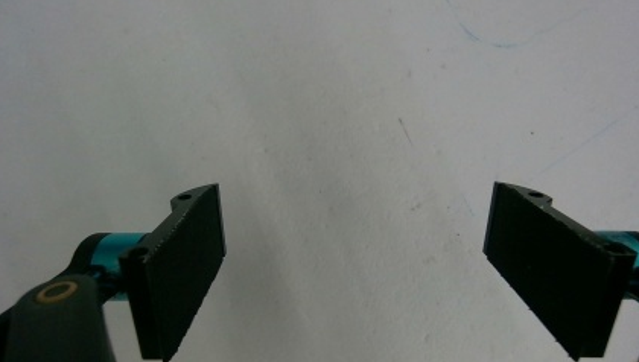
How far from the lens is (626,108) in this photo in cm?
21.2

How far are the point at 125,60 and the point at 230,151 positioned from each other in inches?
2.37

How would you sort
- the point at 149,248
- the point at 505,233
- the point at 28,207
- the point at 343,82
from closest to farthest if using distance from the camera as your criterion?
the point at 149,248
the point at 505,233
the point at 28,207
the point at 343,82

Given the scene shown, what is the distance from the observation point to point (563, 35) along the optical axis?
0.678 ft

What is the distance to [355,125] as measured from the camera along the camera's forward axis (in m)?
0.166

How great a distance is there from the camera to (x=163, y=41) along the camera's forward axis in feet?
0.488

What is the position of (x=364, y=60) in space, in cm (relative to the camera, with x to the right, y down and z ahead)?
(2.3, -6.3, 17.2)

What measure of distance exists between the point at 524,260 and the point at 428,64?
0.126 m

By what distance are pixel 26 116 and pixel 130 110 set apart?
3.8 cm

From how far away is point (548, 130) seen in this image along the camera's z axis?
0.642ft

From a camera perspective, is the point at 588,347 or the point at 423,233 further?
the point at 423,233

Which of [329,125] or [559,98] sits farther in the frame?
[559,98]

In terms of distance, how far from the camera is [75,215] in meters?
0.133

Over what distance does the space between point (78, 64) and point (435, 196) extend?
0.580 feet

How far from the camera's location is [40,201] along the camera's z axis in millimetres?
131

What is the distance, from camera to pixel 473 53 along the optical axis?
189 millimetres

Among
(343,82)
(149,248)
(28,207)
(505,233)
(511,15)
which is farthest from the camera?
(511,15)

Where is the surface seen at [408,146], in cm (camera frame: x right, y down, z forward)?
(4.6, -1.8, 17.2)

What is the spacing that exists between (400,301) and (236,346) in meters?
0.079

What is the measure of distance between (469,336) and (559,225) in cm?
11.8

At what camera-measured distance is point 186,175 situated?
0.475 ft

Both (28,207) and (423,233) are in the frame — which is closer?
(28,207)

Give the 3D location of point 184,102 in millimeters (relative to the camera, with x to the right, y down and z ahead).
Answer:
(-61, -35, 148)
